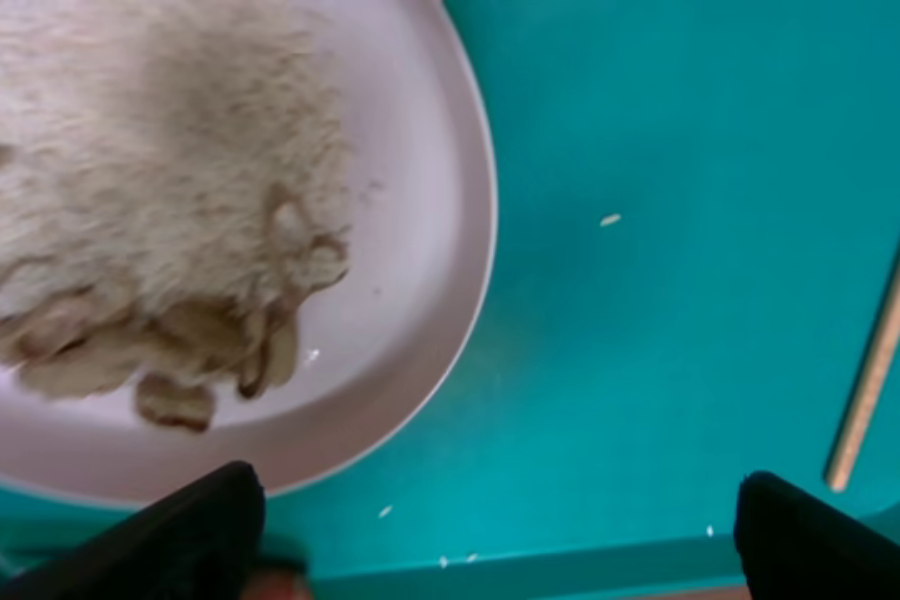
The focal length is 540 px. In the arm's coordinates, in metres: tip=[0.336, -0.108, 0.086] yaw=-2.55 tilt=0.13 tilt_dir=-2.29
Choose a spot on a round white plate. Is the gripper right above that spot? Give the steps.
Round white plate: pixel (387, 324)
Where the gripper would land: (470, 322)
Gap right in the picture: about -0.025 m
Gap up in the picture: about -0.006 m
Picture right, in the arm's axes = (cos(yaw), sin(yaw)) = (cos(-2.55), sin(-2.55)) = (-0.830, -0.558)
Picture up, in the arm's axes = (-sin(yaw), cos(yaw)) = (0.558, -0.830)
Move = gap right * picture right + gap up * picture up = -0.025 * (-0.830, -0.558) + (-0.006) * (0.558, -0.830) = (0.017, 0.019) m
Target = tip + move = (0.336, -0.108) + (0.017, 0.019) = (0.353, -0.089) m
Distance to move = sqrt(0.017^2 + 0.019^2) = 0.025 m
Lined up (within 0.02 m)? 0.025 >= 0.02, so no
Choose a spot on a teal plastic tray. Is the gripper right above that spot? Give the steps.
Teal plastic tray: pixel (720, 119)
Where the gripper would land: (470, 322)
Gap right in the picture: about 0.075 m
Gap up in the picture: about 0.054 m
Picture right, in the arm's axes = (cos(yaw), sin(yaw)) = (cos(-2.55), sin(-2.55)) = (-0.830, -0.558)
Picture up, in the arm's axes = (-sin(yaw), cos(yaw)) = (0.558, -0.830)
Move = gap right * picture right + gap up * picture up = 0.075 * (-0.830, -0.558) + 0.054 * (0.558, -0.830) = (-0.032, -0.087) m
Target = tip + move = (0.336, -0.108) + (-0.032, -0.087) = (0.304, -0.195) m
Distance to move = sqrt((-0.032)^2 + (-0.087)^2) = 0.093 m
Lined up (within 0.02 m)? 0.093 >= 0.02, so no
